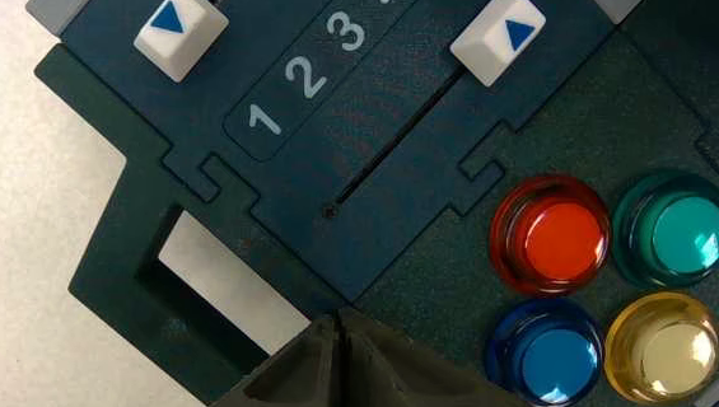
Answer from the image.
From where the picture was taken, the spot at [75, 143] is about 220 mm away.
Judging by eye, the spot at [75, 126] is 219 mm from the camera.
From the lens, the spot at [502, 303] is about 158 mm away.
The camera sees the spot at [586, 178] at a depth of 158 mm.
The spot at [420, 336] has a depth from the camera of 155 mm.
